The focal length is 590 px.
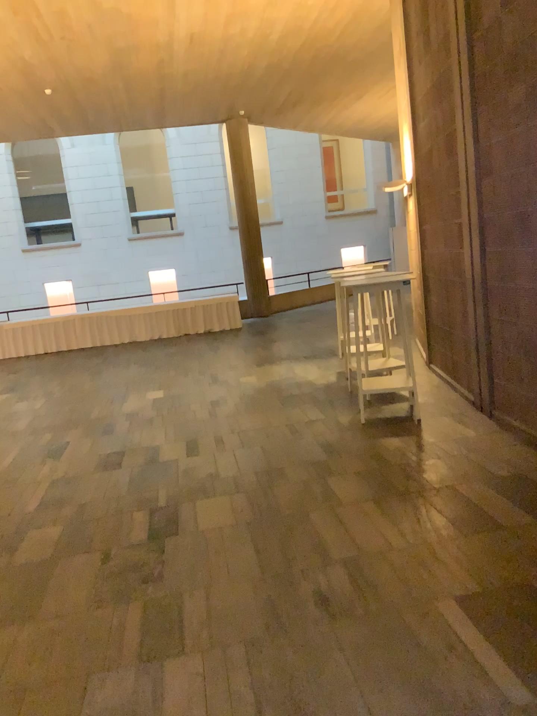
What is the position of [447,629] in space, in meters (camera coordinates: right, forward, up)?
(0.68, 2.26, -1.06)

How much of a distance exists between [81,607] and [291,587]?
3.17 feet

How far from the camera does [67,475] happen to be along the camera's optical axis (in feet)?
15.0

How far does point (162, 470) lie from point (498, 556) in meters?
2.52

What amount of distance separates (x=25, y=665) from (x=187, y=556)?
920mm

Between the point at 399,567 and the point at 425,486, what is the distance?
0.95 m

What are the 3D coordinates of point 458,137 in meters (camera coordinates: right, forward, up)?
(1.52, 4.72, 1.69)

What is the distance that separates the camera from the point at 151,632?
246 cm

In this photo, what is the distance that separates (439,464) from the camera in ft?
12.8

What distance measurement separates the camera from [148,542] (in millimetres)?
3279

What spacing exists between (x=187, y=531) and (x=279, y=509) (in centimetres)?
55

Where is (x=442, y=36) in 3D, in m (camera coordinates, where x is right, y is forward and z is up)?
(1.37, 4.67, 2.46)

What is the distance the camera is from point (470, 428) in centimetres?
456

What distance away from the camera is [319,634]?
2316mm

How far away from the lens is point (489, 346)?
4.68 m

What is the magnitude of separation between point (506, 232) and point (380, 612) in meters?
2.84

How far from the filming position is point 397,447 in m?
4.31

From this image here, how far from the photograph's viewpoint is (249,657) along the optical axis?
7.34 ft
